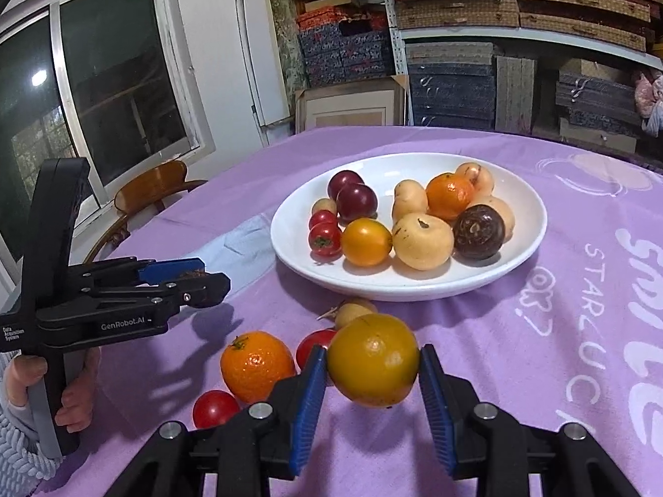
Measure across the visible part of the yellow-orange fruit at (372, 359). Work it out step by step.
Physical size ≈ 3.7 cm
Endpoints: (364, 406), (381, 313)
Size in pixels = sqrt((381 - 364)^2 + (406 - 313)^2) = 95 px
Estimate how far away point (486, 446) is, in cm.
6.4
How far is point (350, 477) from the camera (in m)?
0.135
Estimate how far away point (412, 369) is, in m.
0.111
